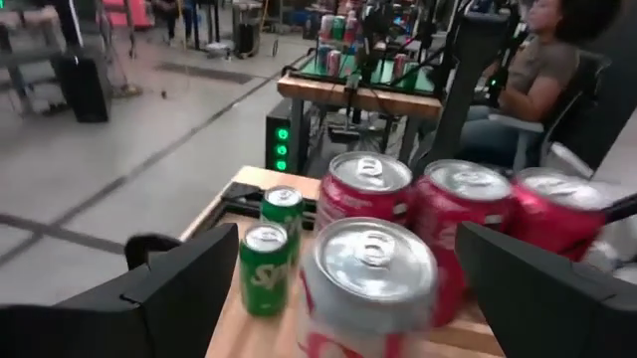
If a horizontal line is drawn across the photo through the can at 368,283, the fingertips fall above it.
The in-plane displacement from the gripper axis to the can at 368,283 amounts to 1 cm to the right and 3 cm down.
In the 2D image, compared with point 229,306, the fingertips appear higher.
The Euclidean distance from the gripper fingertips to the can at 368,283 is 4 cm.
